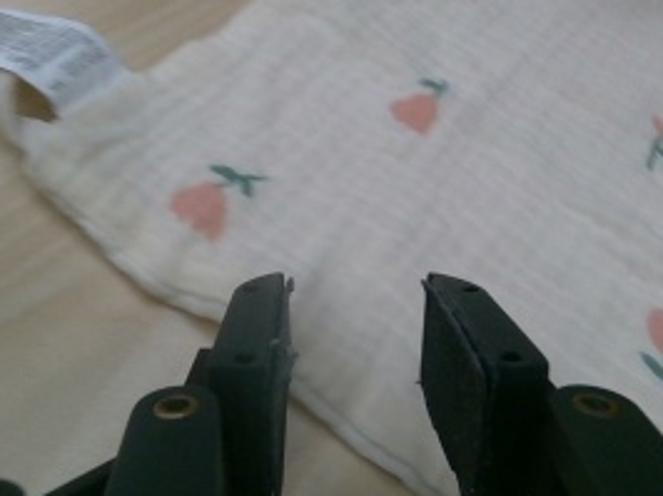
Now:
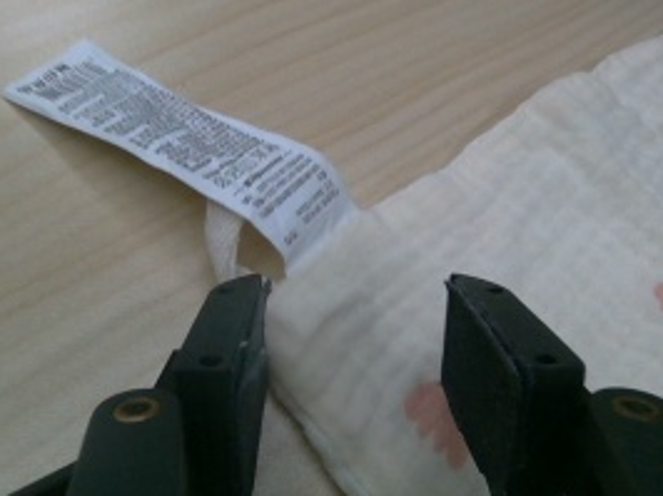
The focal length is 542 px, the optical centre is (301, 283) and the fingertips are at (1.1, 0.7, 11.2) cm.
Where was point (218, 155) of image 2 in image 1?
out of view
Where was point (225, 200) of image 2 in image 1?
out of view
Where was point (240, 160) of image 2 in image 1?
[12, 34]
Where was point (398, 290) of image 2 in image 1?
[167, 126]
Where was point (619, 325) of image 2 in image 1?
[362, 134]
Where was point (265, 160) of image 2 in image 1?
[35, 33]
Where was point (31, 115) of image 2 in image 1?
out of view
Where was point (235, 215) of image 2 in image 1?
[4, 71]
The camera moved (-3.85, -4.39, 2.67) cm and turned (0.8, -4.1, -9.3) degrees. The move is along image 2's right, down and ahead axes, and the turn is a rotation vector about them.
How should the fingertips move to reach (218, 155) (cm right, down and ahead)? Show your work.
Same point in image 1: out of view, so can't triangulate
Depth ≈ 11.3 cm
Right of the camera = (x − centre x) × depth ÷ focal length = (218 − 301) × 11.3 ÷ 542 = -1.7 cm
Down from the camera = (y − centre y) × depth ÷ focal length = (155 − 283) × 11.3 ÷ 542 = -2.7 cm
From the fingertips = (right, down, depth) − fingertips = (-1.7, -2.7, 11.3) − (1.1, 0.7, 11.2) = (-2.8, -3.4, 0.1) cm
Between the fingers? no
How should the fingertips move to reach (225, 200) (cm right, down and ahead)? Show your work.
Same point in image 1: out of view, so can't triangulate
Depth ≈ 10.2 cm
Right of the camera = (x − centre x) × depth ÷ focal length = (225 − 301) × 10.2 ÷ 542 = -1.4 cm
Down from the camera = (y − centre y) × depth ÷ focal length = (200 − 283) × 10.2 ÷ 542 = -1.6 cm
From the fingertips = (right, down, depth) − fingertips = (-1.4, -1.6, 10.2) − (1.1, 0.7, 11.2) = (-2.5, -2.3, -1.0) cm
Between the fingers? no
